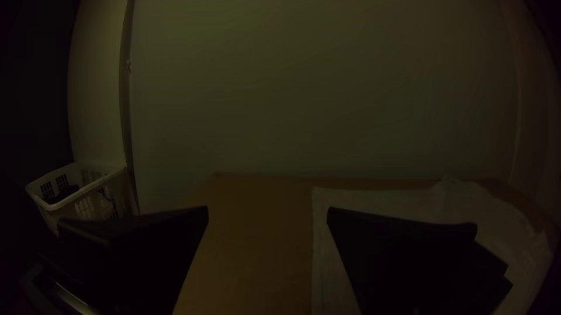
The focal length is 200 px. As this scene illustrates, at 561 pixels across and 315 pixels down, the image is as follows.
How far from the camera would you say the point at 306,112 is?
0.55 metres

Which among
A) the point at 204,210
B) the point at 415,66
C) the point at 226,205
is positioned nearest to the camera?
the point at 204,210

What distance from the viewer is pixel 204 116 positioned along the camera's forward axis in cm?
59.1

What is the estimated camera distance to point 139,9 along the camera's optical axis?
50.4 centimetres

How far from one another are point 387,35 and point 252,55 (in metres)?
0.42

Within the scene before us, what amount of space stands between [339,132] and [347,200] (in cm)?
23.0

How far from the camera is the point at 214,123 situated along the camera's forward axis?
0.59m

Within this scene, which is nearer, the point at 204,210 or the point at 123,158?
the point at 204,210

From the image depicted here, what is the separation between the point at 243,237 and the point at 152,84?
60.2 cm

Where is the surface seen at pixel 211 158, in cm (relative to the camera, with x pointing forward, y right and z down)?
(62.4, -17.7, -0.3)

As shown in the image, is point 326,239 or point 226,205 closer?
point 326,239

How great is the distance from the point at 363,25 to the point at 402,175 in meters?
0.49

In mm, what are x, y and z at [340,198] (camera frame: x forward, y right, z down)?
(411, 156, 84)

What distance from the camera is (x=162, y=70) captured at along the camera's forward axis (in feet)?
1.86

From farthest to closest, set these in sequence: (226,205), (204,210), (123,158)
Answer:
1. (123,158)
2. (226,205)
3. (204,210)

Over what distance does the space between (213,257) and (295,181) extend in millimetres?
310

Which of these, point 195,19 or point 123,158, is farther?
point 123,158

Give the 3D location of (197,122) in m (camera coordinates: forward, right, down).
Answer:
(0.600, -0.221, -0.117)

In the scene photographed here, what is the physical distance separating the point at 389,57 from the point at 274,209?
539 millimetres

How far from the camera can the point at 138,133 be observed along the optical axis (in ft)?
2.13

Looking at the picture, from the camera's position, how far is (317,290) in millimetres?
193

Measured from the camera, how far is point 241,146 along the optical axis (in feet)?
1.97

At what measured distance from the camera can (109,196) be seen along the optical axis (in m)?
0.60
